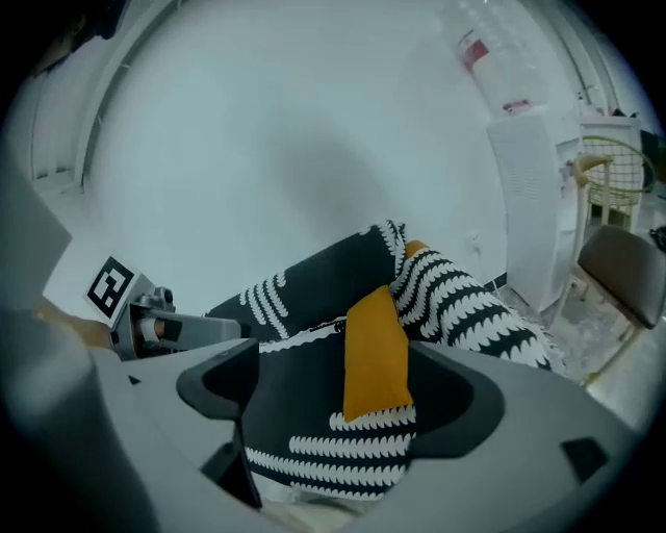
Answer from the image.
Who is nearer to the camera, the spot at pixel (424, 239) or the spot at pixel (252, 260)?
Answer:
The spot at pixel (424, 239), it seems.
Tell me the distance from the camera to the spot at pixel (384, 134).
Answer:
It's roughly 44.7 cm from the lens.
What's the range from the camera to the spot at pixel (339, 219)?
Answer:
It's about 59.3 cm away.
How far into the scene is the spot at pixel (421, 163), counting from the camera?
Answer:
47.9 cm or so.
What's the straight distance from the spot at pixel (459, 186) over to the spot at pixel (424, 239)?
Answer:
Roughly 27.0 cm in a straight line.
